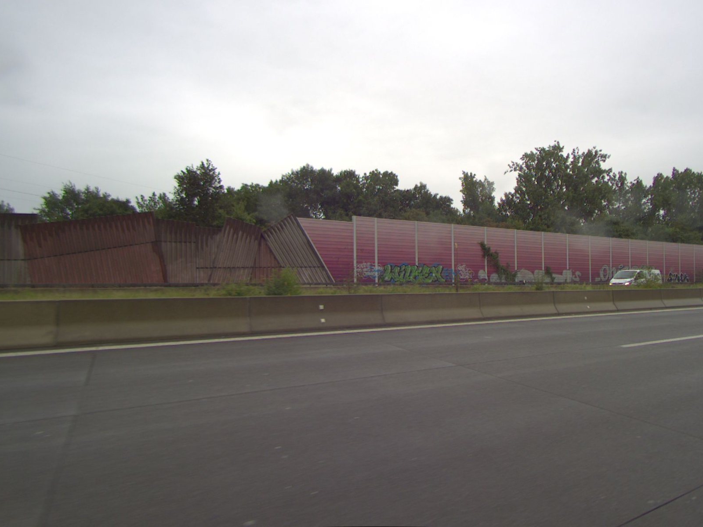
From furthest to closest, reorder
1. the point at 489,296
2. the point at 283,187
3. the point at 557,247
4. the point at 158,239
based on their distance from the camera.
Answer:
the point at 283,187 > the point at 557,247 > the point at 158,239 > the point at 489,296

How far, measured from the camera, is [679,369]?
20.7 feet

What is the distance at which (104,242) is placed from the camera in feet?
90.1

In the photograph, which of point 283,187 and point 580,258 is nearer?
point 580,258

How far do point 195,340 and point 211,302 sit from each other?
1.17m

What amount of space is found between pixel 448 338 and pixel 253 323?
437cm

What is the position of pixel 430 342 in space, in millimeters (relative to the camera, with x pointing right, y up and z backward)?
(1549, -1488, -8344)

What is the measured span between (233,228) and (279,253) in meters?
3.73

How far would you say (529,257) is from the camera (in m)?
43.9

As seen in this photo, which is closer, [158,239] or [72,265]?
[72,265]

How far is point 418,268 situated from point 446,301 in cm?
2558

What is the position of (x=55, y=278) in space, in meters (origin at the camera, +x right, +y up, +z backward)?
(-17.13, -0.83, -26.29)

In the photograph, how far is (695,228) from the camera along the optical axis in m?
74.5

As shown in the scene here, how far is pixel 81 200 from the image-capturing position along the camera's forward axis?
6944 centimetres

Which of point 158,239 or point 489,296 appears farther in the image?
point 158,239

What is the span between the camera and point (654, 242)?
54924 mm

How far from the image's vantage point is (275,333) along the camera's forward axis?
31.3 feet

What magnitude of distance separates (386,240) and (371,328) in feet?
87.8

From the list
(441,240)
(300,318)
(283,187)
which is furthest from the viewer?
(283,187)

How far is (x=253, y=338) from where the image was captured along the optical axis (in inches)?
352

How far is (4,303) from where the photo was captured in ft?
26.5

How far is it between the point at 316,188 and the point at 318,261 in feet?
127

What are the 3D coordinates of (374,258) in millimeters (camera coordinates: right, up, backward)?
(1957, 380, -36055)
